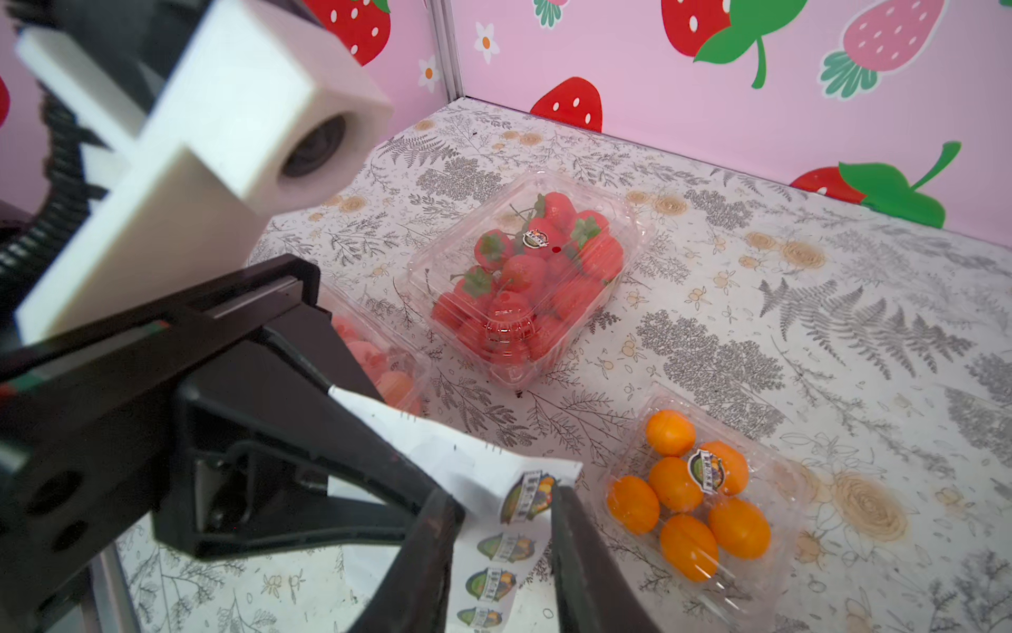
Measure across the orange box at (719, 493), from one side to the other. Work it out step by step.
True span ~ 10.7 cm
Edge pixels: (672, 573), (751, 440)
Apparent span = sqrt((751 - 672)**2 + (573 - 440)**2) = 155 px
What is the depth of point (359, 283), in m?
0.427
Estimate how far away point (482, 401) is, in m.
0.316
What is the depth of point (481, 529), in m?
0.107
